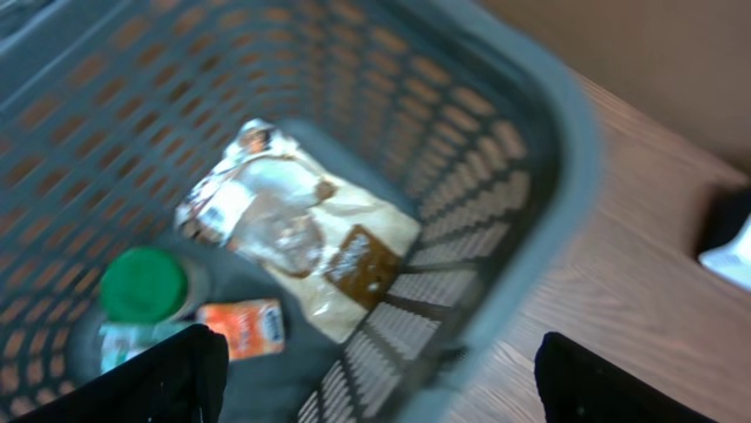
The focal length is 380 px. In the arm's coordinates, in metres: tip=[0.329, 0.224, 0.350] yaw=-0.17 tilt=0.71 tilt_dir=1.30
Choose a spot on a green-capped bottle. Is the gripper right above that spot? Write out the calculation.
Green-capped bottle: pixel (144, 286)
Spot straight below the gripper: (350, 319)
Offset right in the image ≈ -0.178 m
Offset up in the image ≈ 0.027 m
Image right, in the arm's axes = (cos(yaw), sin(yaw)) = (cos(-0.17), sin(-0.17)) = (0.986, -0.169)
Image up, in the arm's axes = (-sin(yaw), cos(yaw)) = (0.169, 0.986)
Move = offset right * image right + offset up * image up = -0.178 * (0.986, -0.169) + 0.027 * (0.169, 0.986) = (-0.171, 0.057) m
Goal = tip + move = (0.329, 0.224) + (-0.171, 0.057) = (0.158, 0.281) m
Length of the move = sqrt((-0.171)^2 + 0.057^2) = 0.180 m
Lined up (within 0.02 m)? 0.180 >= 0.02, so no
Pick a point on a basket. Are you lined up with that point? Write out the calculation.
Basket: pixel (552, 140)
Spot straight below the gripper: (350, 319)
Offset right in the image ≈ 0.102 m
Offset up in the image ≈ 0.098 m
Image right, in the arm's axes = (cos(yaw), sin(yaw)) = (cos(-0.17), sin(-0.17)) = (0.986, -0.169)
Image up, in the arm's axes = (-sin(yaw), cos(yaw)) = (0.169, 0.986)
Move = offset right * image right + offset up * image up = 0.102 * (0.986, -0.169) + 0.098 * (0.169, 0.986) = (0.117, 0.079) m
Goal = tip + move = (0.329, 0.224) + (0.117, 0.079) = (0.446, 0.303) m
Length of the move = sqrt(0.117^2 + 0.079^2) = 0.141 m
Lined up (within 0.02 m)? 0.141 >= 0.02, so no
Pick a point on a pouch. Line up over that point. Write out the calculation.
Pouch: pixel (298, 229)
Spot straight below the gripper: (350, 319)
Offset right in the image ≈ -0.056 m
Offset up in the image ≈ 0.091 m
Image right, in the arm's axes = (cos(yaw), sin(yaw)) = (cos(-0.17), sin(-0.17)) = (0.986, -0.169)
Image up, in the arm's axes = (-sin(yaw), cos(yaw)) = (0.169, 0.986)
Move = offset right * image right + offset up * image up = -0.056 * (0.986, -0.169) + 0.091 * (0.169, 0.986) = (-0.040, 0.099) m
Goal = tip + move = (0.329, 0.224) + (-0.040, 0.099) = (0.289, 0.323) m
Length of the move = sqrt((-0.040)^2 + 0.099^2) = 0.107 m
Lined up to begin with (within 0.02 m)? 0.107 >= 0.02, so no
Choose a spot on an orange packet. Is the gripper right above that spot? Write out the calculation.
Orange packet: pixel (241, 327)
Spot straight below the gripper: (350, 319)
Offset right in the image ≈ -0.103 m
Offset up in the image ≈ -0.008 m
Image right, in the arm's axes = (cos(yaw), sin(yaw)) = (cos(-0.17), sin(-0.17)) = (0.986, -0.169)
Image up, in the arm's axes = (-sin(yaw), cos(yaw)) = (0.169, 0.986)
Move = offset right * image right + offset up * image up = -0.103 * (0.986, -0.169) + (-0.008) * (0.169, 0.986) = (-0.103, 0.010) m
Goal = tip + move = (0.329, 0.224) + (-0.103, 0.010) = (0.226, 0.234) m
Length of the move = sqrt((-0.103)^2 + 0.010^2) = 0.103 m
Lined up (within 0.02 m)? 0.103 >= 0.02, so no
